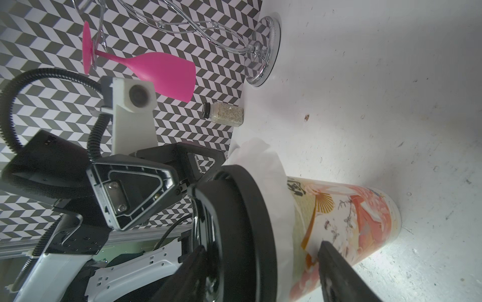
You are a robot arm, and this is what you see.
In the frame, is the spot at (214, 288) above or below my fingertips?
Below
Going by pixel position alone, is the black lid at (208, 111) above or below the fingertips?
Above
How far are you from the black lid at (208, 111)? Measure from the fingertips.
About 16.9 inches
